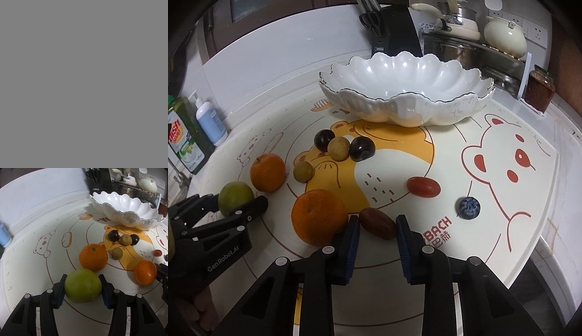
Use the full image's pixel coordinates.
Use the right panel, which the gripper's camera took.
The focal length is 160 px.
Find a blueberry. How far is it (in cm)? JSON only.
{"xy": [468, 204], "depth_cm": 12.0}
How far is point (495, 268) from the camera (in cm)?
9.2
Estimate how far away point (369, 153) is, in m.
0.17
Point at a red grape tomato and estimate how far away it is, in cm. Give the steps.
Pixel: (424, 187)
Opposite edges: (421, 197), (425, 177)
Span in pixels = √((425 - 421)² + (197 - 177)²) = 20 px
True span ≈ 1.8 cm
Distance = focal length · true span / span in pixels = 160 · 1.8 / 20 = 14.4 cm
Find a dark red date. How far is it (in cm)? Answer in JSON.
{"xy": [378, 223], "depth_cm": 11.4}
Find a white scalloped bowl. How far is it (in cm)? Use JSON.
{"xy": [465, 103], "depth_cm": 13.0}
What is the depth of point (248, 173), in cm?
18.6
